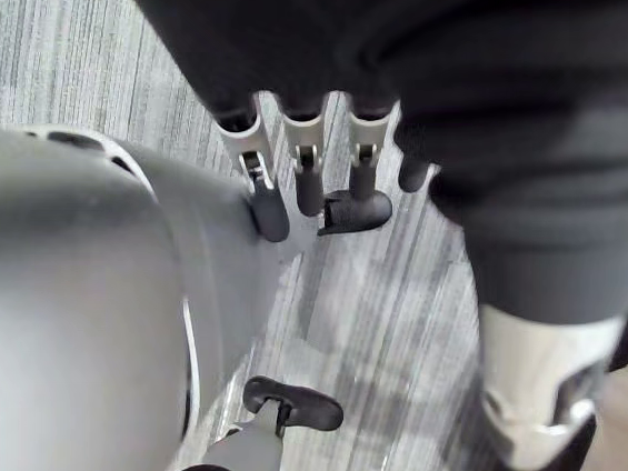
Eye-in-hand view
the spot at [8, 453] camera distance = 0.06 m
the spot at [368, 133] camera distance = 0.13 m
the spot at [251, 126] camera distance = 0.12 m
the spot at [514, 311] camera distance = 0.08 m
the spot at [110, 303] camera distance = 0.08 m
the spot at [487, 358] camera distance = 0.09 m
